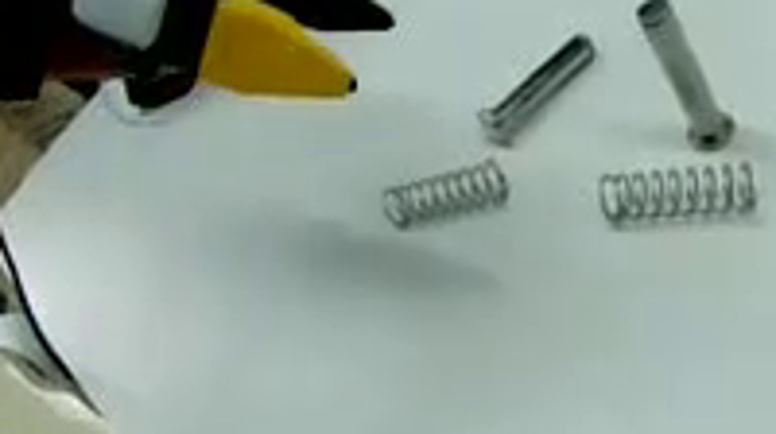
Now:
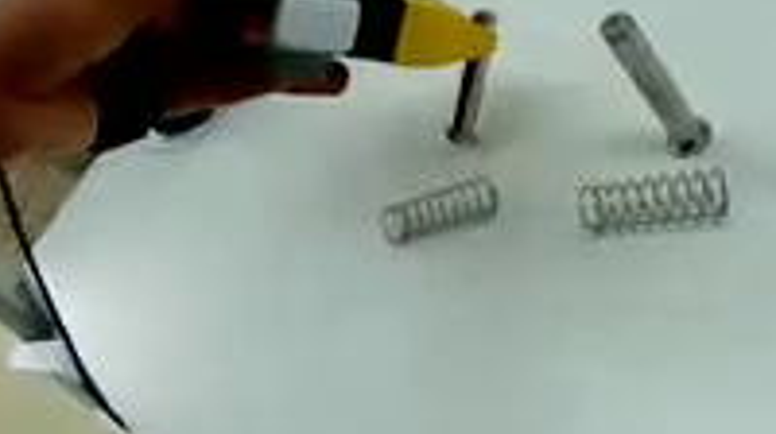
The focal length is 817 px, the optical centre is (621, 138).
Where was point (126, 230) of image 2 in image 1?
[98, 203]
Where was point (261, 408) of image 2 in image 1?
[248, 392]
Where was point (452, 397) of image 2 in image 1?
[460, 386]
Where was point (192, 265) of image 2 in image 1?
[170, 242]
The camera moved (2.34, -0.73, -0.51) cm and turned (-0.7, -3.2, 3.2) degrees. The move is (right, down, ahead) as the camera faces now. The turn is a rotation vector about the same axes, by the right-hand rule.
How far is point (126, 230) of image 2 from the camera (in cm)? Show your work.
In image 1: (98, 203)
Lens distortion: too large to triangulate
Depth ~ 51.7 cm
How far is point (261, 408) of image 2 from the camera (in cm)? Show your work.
In image 1: (248, 392)
Lens distortion: too large to triangulate
Depth ~ 30.7 cm
